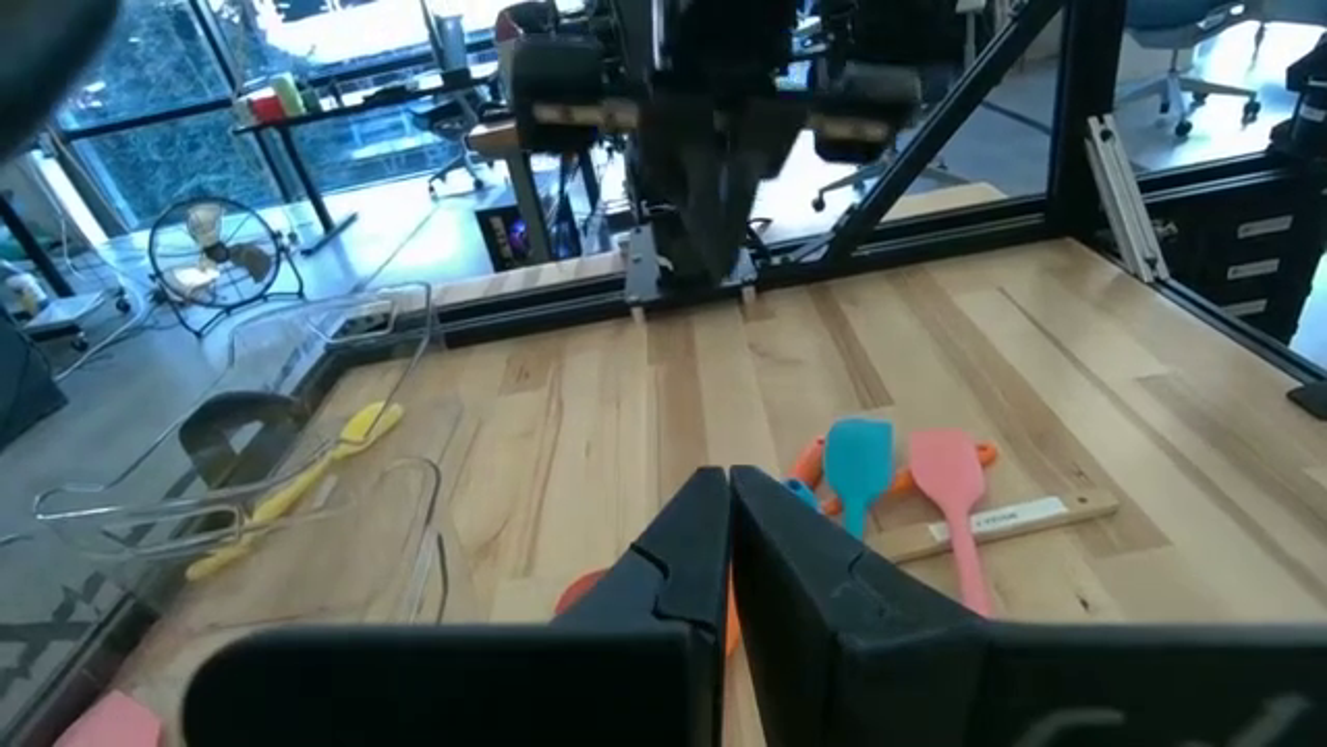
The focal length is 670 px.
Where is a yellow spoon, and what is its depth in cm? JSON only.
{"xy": [357, 438], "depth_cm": 55.8}
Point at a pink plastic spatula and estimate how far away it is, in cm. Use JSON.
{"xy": [942, 449], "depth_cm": 39.0}
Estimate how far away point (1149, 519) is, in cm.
34.1
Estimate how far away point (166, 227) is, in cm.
347.6
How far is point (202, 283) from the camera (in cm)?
337.2
